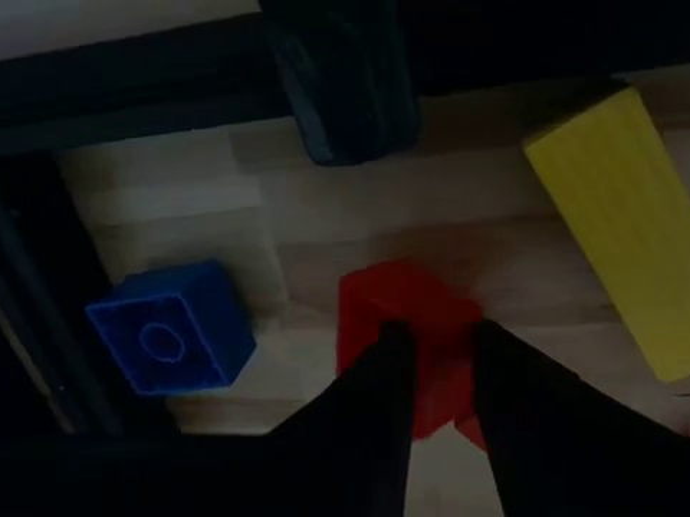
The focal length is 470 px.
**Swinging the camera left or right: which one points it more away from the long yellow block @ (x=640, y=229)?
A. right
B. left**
B

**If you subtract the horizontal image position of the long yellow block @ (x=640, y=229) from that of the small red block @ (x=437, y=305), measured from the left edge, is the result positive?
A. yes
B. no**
B

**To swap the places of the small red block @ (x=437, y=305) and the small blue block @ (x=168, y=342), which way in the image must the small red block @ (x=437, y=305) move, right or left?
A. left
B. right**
A

